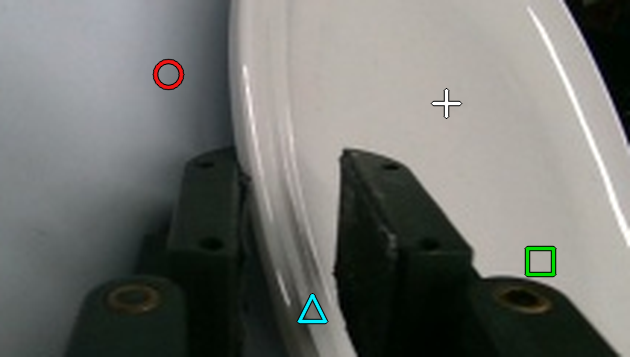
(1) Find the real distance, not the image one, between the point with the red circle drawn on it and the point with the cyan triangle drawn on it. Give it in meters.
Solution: 0.048m
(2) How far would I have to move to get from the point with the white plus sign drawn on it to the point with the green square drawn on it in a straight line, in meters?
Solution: 0.057m
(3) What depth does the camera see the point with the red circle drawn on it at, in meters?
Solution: 0.109m
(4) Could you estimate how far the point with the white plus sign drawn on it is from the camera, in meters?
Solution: 0.174m
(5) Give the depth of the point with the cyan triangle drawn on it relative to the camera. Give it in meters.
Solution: 0.093m
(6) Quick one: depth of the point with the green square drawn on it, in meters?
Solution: 0.193m
